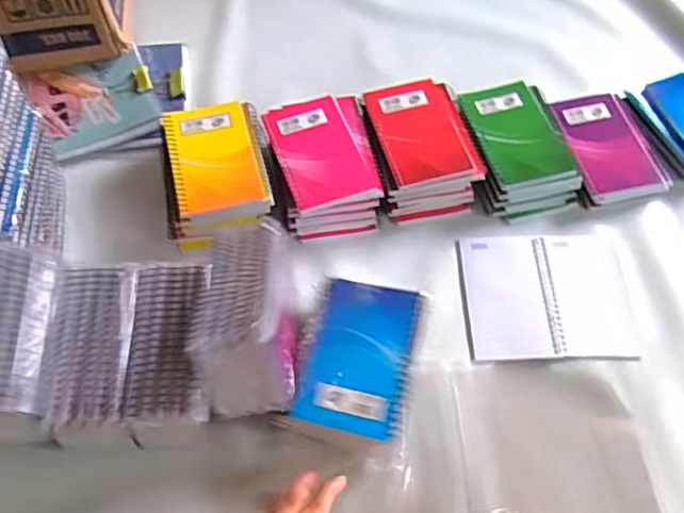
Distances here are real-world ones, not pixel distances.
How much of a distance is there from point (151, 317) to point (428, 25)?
0.549 meters

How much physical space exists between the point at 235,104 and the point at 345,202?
0.554ft

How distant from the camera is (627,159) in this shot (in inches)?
26.25

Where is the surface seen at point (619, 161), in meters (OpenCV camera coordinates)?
(0.302, -0.104, 0.664)

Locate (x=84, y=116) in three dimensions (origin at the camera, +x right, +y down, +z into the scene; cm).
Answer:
(-29.1, -15.8, 69.0)

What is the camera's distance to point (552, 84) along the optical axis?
755mm

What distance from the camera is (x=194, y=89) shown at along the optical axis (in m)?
0.727

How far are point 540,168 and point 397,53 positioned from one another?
0.862 ft

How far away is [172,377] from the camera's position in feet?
1.516

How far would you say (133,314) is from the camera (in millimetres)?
487

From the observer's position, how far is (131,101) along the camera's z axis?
0.698 metres

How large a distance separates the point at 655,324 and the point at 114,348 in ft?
1.628

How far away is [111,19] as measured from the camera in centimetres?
67.6

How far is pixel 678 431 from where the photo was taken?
1.772 ft

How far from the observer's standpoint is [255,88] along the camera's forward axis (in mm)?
739

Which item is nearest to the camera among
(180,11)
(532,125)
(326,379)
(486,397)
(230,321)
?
(230,321)

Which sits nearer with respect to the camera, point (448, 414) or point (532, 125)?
point (448, 414)

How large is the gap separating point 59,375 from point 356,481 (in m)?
0.251

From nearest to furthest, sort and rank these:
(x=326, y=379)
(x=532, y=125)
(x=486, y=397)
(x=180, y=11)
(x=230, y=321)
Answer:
(x=230, y=321) < (x=326, y=379) < (x=486, y=397) < (x=532, y=125) < (x=180, y=11)

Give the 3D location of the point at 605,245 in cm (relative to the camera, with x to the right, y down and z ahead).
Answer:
(27.6, -1.2, 63.9)

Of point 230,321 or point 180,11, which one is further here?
point 180,11

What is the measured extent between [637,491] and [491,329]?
7.10 inches

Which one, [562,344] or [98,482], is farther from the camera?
[562,344]
